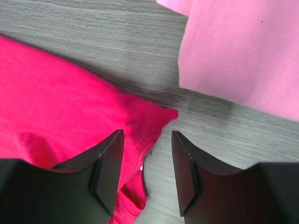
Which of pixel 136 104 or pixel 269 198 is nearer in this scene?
pixel 269 198

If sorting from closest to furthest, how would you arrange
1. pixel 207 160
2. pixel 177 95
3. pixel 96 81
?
1. pixel 207 160
2. pixel 177 95
3. pixel 96 81

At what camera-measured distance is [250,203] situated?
0.130 feet

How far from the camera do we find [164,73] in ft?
0.53

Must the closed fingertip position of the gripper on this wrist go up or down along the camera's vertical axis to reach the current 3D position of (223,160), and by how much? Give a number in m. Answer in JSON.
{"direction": "down", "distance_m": 0.027}

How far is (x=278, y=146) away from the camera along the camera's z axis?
0.15 m

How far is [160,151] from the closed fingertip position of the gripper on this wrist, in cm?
5.4

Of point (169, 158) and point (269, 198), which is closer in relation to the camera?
point (269, 198)

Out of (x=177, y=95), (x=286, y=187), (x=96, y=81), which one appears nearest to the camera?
(x=286, y=187)

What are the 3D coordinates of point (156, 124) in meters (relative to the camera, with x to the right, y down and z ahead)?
(0.006, 0.011, 0.160)

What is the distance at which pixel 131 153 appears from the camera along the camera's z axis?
0.18m

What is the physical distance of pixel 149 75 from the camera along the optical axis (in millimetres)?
167

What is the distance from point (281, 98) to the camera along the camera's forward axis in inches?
4.43

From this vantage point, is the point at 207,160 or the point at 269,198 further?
the point at 207,160

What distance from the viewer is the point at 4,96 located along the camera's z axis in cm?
25.7

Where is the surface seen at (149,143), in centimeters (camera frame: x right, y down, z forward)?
(-0.1, 3.0, 17.1)

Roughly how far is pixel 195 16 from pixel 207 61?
0.094 ft

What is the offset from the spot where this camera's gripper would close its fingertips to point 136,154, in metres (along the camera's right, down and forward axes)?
(-0.010, 0.024, 0.029)

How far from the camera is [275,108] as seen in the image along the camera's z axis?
11.7cm

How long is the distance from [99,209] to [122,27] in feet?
0.46

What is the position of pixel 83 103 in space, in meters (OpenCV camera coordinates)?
(-0.074, -0.009, 0.204)

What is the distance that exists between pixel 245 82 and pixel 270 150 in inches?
2.85

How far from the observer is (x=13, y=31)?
213mm

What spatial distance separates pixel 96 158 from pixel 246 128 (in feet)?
0.41

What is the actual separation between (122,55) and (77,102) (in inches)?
3.12

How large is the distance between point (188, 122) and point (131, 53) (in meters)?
0.08

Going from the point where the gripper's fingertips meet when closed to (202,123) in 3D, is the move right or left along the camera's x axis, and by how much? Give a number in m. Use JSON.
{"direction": "right", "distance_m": 0.050}
